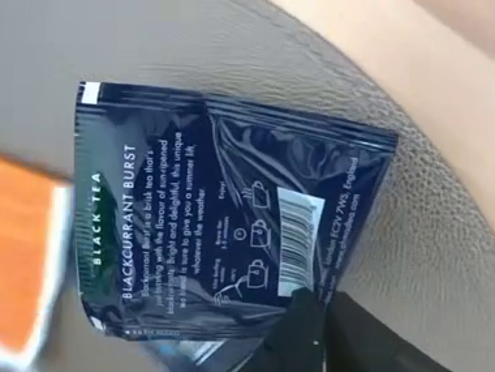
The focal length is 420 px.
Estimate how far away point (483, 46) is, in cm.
9.7
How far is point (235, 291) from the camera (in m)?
0.11
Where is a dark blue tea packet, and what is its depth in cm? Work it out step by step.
Location: (227, 183)
Edges: (75, 207), (358, 232)
Size in the image = √((358 - 75)² + (232 - 207)²) = 284 px
True size ≈ 7.3 cm
Distance = focal length × true size / size in the image = 420 × 7.3 / 284 = 10.8 cm
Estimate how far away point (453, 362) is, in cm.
12.3
